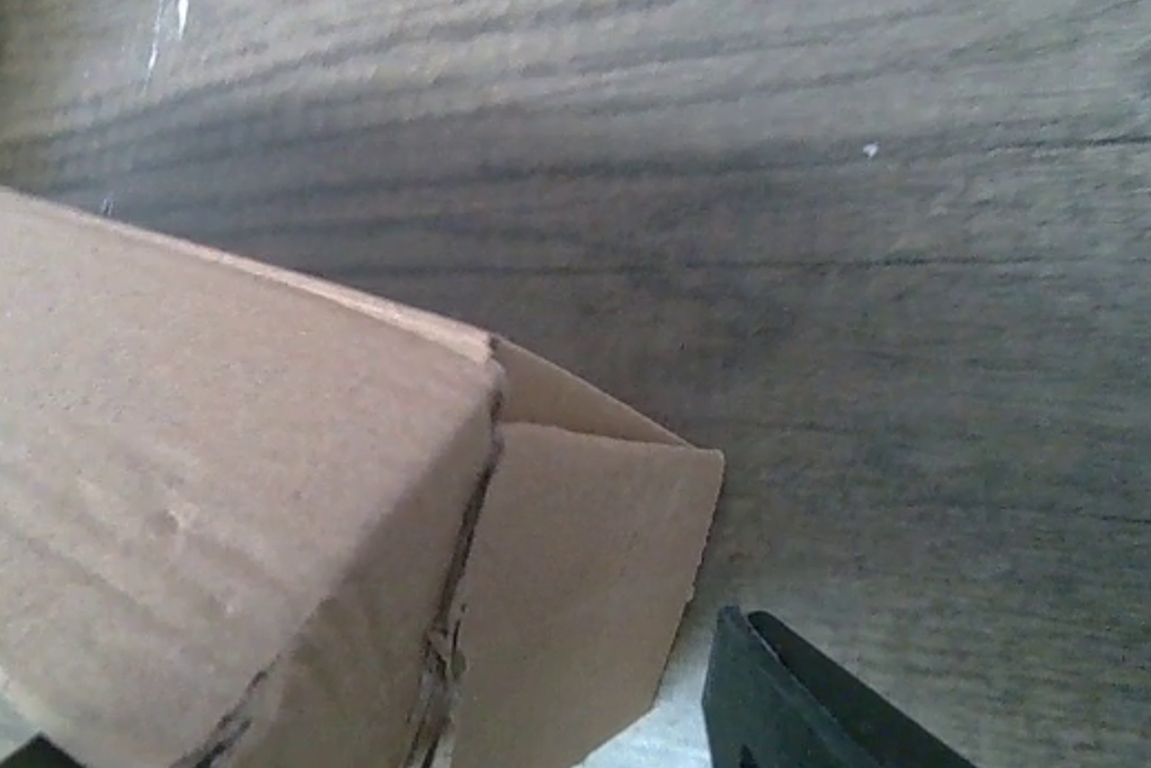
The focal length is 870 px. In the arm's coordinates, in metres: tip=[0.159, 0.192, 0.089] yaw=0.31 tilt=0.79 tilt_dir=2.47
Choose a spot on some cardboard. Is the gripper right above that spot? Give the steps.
Cardboard: at (275, 530)
Spot straight below the gripper: (483, 663)
Offset right in the image ≈ -0.003 m
Offset up in the image ≈ 0.015 m
Image right, in the arm's axes = (cos(yaw), sin(yaw)) = (cos(0.31), sin(0.31)) = (0.952, 0.305)
Image up, in the arm's axes = (-sin(yaw), cos(yaw)) = (-0.305, 0.952)
Move = offset right · image right + offset up · image up = -0.003 · (0.952, 0.305) + 0.015 · (-0.305, 0.952) = (-0.007, 0.013) m
Target = tip + move = (0.159, 0.192) + (-0.007, 0.013) = (0.152, 0.205) m
Distance to move = √((-0.007)² + 0.013²) = 0.015 m
Lined up (within 0.02 m)? 0.015 < 0.02, so yes
